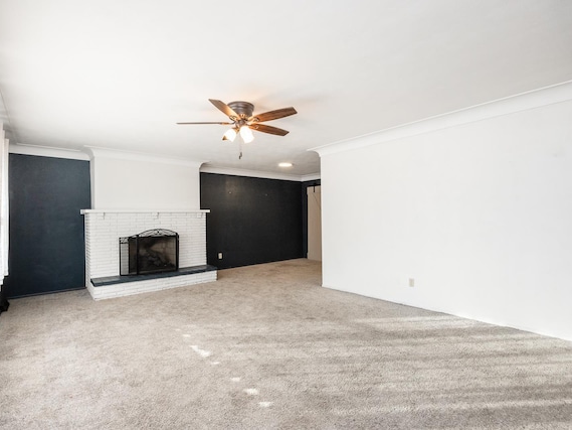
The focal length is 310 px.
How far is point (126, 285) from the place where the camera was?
15.4ft

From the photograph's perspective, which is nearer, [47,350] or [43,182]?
[47,350]

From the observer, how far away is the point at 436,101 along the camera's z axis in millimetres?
3119

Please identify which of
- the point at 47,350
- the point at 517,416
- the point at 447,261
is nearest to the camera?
the point at 517,416

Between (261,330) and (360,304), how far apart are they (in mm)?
1522

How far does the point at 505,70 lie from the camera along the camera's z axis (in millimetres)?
2482

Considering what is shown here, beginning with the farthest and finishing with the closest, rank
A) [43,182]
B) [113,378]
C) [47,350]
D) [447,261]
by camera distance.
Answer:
[43,182] > [447,261] > [47,350] > [113,378]

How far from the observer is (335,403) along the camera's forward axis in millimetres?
1980

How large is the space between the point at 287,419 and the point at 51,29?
274cm

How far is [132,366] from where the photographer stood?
8.15ft

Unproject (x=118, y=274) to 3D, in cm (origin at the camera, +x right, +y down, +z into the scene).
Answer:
(-276, 97, 501)

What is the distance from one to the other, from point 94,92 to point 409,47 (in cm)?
266

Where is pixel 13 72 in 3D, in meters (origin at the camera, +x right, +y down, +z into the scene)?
(-2.12, -1.11, 2.37)

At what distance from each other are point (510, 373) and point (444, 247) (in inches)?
63.7

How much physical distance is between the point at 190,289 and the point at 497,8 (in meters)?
4.93

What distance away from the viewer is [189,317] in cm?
366

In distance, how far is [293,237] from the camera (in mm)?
8291

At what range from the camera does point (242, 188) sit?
24.1ft

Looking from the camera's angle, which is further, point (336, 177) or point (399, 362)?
point (336, 177)

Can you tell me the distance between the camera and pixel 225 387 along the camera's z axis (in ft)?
7.13

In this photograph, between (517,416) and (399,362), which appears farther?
(399,362)

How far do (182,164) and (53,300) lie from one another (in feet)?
9.74

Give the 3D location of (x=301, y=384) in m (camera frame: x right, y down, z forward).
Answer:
(0.11, 1.21, 2.20)
